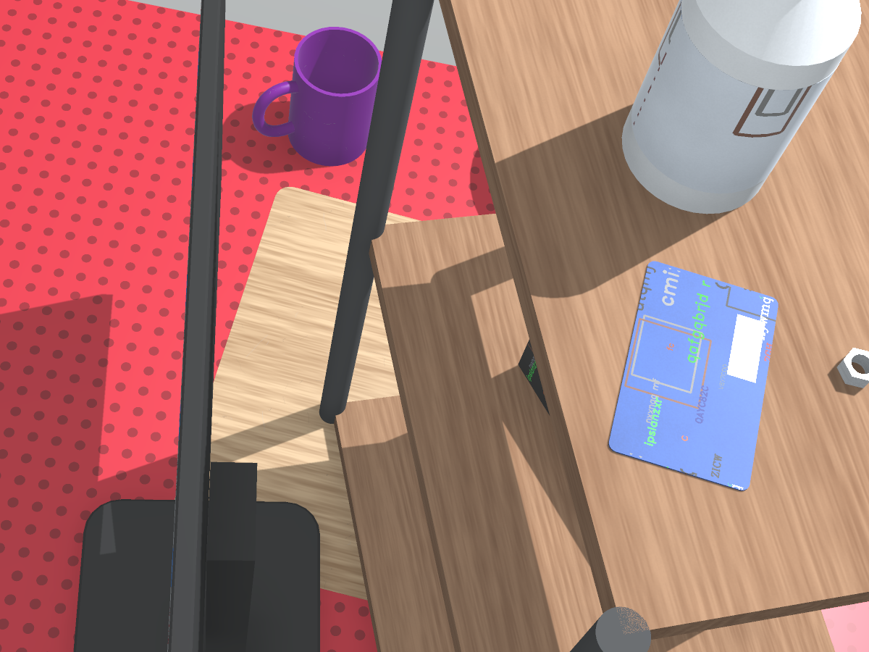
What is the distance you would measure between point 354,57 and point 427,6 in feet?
1.68

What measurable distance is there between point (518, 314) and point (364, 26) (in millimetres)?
800

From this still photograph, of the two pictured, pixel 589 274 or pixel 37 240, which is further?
pixel 37 240

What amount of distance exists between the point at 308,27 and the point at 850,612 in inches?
34.53

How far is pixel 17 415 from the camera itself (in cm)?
103.7

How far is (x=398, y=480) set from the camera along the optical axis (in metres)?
1.04

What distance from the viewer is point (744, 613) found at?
485 mm

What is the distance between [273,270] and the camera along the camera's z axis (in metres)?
1.13

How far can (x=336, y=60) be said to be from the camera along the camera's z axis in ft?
3.83

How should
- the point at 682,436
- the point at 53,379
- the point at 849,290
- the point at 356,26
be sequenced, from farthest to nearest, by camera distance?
1. the point at 356,26
2. the point at 53,379
3. the point at 849,290
4. the point at 682,436

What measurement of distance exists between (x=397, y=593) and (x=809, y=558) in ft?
1.76

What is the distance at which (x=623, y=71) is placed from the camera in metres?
0.59

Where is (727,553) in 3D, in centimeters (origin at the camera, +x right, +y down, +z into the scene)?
(10.5, 8.1, 49.4)

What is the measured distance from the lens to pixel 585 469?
502 mm

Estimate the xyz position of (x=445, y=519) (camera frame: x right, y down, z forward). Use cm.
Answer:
(0.6, 10.6, 75.8)

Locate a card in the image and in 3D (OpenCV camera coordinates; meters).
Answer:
(695, 376), at (0.099, 0.019, 0.526)

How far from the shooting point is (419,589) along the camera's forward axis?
3.289 ft

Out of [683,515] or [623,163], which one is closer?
[683,515]
